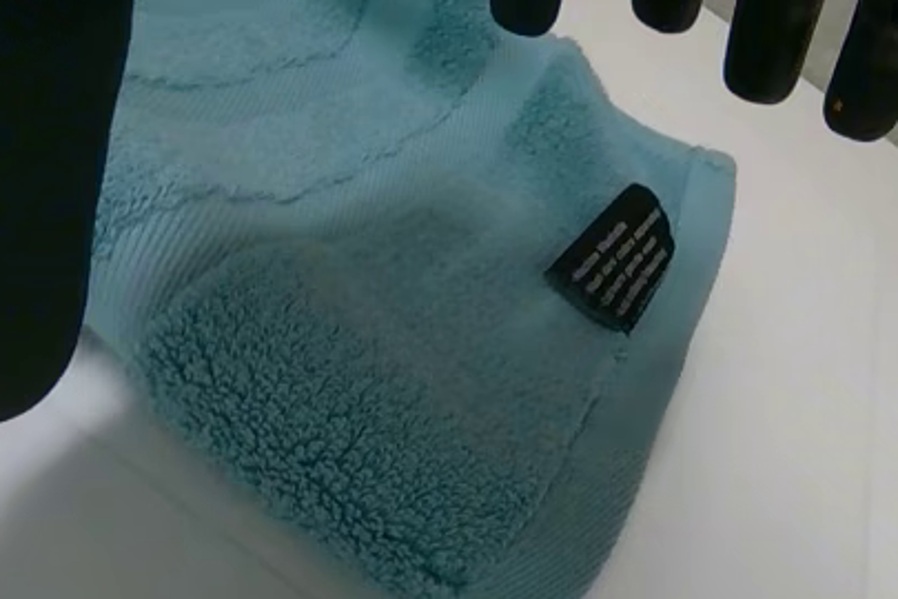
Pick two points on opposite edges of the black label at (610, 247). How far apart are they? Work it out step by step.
Physical span ~ 2.5 cm
Endpoints: (587, 225), (655, 289)
Span in the image = sqrt((655 - 587)**2 + (289 - 225)**2) = 93 px
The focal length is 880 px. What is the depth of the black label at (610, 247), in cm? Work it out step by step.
Distance = focal length * physical span / span in the image = 880 * 2.5 / 93 = 23.7 cm
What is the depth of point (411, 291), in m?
0.198
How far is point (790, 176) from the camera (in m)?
0.433
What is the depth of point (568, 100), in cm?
25.7
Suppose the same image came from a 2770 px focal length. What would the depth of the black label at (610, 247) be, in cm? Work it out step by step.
Distance = focal length * physical span / span in the image = 2770 * 2.5 / 93 = 74.5 cm
